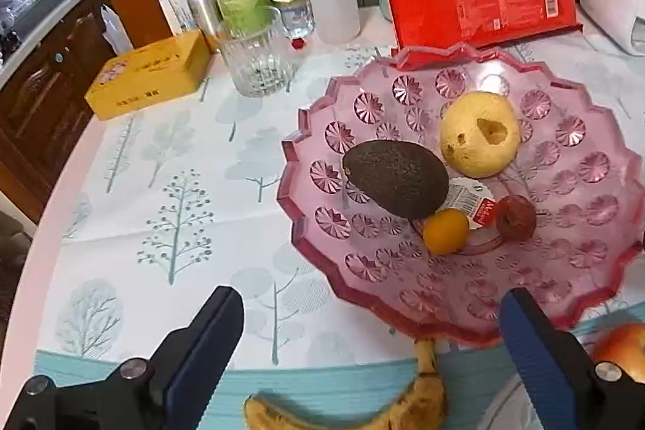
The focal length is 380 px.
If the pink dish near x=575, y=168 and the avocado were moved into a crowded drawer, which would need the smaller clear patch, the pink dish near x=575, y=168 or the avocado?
the avocado
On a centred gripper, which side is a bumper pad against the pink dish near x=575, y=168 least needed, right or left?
left
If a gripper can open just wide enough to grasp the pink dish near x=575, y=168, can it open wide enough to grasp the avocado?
yes
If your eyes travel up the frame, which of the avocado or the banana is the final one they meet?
the avocado
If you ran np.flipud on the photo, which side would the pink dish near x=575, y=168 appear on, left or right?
right
